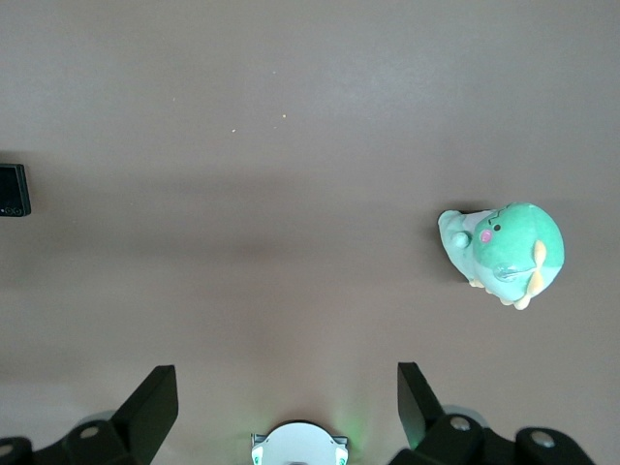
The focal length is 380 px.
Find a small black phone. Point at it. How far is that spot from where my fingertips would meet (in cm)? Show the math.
Where the fingertips would meet: pixel (287, 370), depth ≈ 16.4 cm
Small black phone: pixel (14, 188), depth ≈ 58.3 cm
Forward = object depth − fingertip depth = 58.3 − 16.4 = 41.9 cm
Right of the fingertips ≈ -45.8 cm
Down from the fingertips ≈ -13.1 cm
Total distance = √(forward² + right² + down²) = √(41.9² + (-45.8)² + (-13.1)²) = 63.4 cm
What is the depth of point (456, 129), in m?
0.565
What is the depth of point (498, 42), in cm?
53.0
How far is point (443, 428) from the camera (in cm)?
10.3
